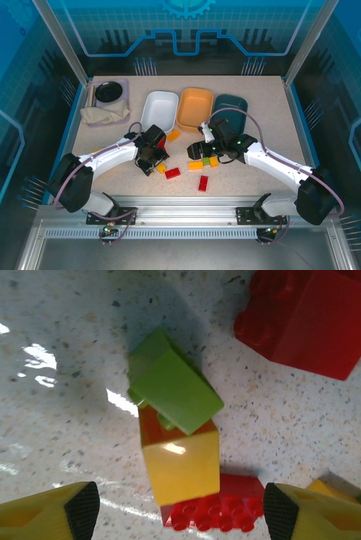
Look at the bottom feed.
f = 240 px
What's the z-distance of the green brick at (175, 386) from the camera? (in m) 0.081 m
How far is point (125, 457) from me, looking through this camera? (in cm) 13.3 cm
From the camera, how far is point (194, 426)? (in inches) 3.6 in
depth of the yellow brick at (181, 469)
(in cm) 10.2 cm
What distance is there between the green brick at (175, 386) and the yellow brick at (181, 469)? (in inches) 1.6 in
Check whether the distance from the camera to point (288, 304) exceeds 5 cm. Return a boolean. true
